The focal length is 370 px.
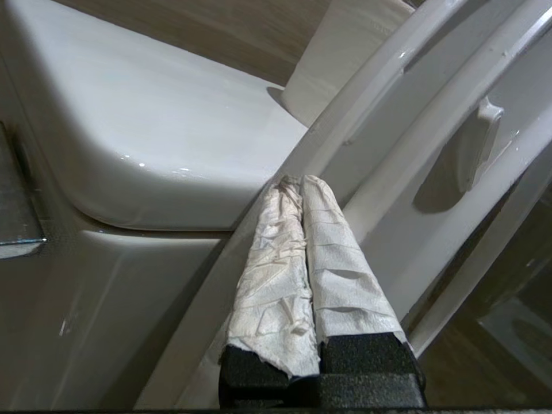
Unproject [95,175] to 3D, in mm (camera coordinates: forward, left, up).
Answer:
(137, 67, 12)

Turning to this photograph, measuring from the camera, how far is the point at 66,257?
15.8 cm

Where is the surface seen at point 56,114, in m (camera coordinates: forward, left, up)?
(0.154, 0.093, 0.039)

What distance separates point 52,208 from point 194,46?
30.8cm

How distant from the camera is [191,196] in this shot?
15.3cm

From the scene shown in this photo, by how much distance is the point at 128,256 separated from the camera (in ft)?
0.504

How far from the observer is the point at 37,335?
18.5 cm

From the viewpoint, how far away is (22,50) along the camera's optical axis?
0.193m

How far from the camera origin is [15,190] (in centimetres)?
16.7

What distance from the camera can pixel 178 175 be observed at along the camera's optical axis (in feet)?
0.486

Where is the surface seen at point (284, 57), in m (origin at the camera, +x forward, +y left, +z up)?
(0.506, -0.012, 0.201)

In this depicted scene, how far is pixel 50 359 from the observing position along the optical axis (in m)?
0.180

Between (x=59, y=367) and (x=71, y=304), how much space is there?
4.6 centimetres

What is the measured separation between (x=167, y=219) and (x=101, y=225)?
2.6cm

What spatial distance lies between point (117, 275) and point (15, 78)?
132mm

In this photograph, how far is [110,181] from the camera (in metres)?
0.137

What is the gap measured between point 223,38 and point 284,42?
96 mm
